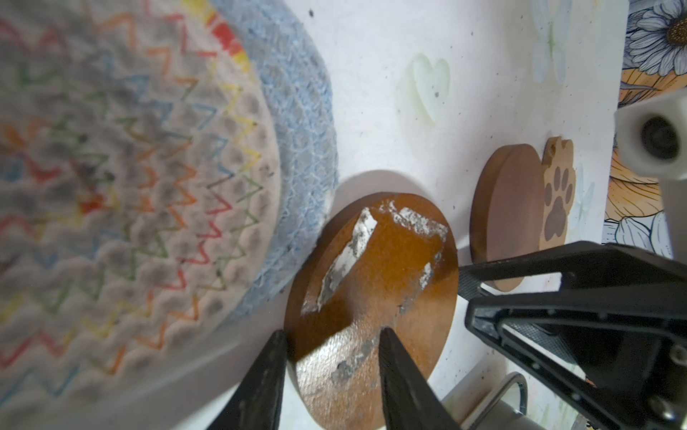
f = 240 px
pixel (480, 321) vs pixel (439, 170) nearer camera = Pixel (480, 321).
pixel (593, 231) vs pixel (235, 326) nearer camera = Pixel (235, 326).
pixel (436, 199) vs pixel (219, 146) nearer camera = Pixel (219, 146).
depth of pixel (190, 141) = 62mm.
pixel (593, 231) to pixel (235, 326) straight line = 560mm.
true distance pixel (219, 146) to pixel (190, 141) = 7mm.
